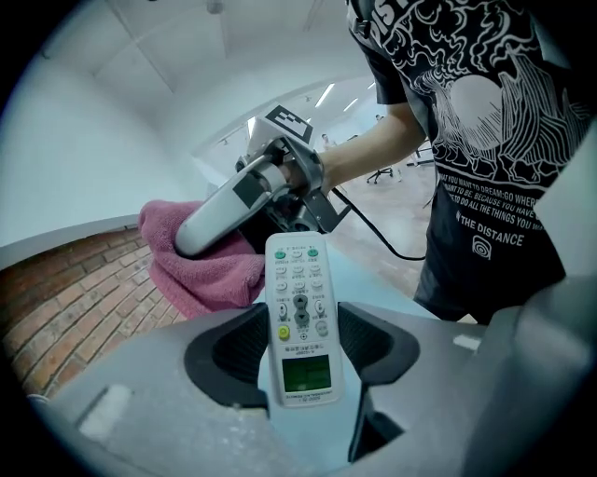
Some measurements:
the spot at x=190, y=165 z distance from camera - 1338 millimeters
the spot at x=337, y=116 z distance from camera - 2887 millimeters
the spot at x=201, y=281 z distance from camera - 73 millimeters
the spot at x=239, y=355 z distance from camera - 63 millimeters
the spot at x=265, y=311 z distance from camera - 95 millimeters
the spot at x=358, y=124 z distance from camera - 2778 millimeters
